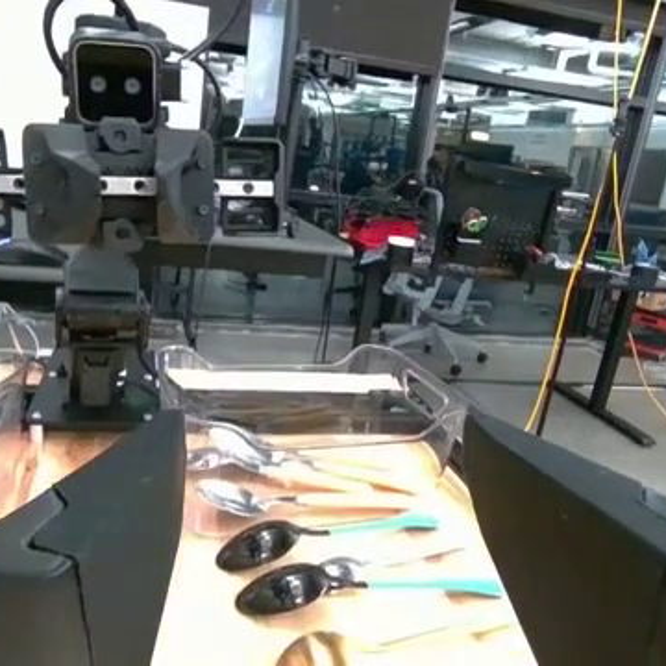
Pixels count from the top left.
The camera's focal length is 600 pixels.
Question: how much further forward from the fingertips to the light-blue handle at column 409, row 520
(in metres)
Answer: 0.334

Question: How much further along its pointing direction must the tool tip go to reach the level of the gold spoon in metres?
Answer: 0.194

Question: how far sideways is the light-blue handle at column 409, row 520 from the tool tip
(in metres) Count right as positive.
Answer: +0.098

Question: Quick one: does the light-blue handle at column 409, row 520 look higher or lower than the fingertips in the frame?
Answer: lower

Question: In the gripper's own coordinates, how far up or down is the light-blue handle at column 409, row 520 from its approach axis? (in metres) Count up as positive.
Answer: -0.282

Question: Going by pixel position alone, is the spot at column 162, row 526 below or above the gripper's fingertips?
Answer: below

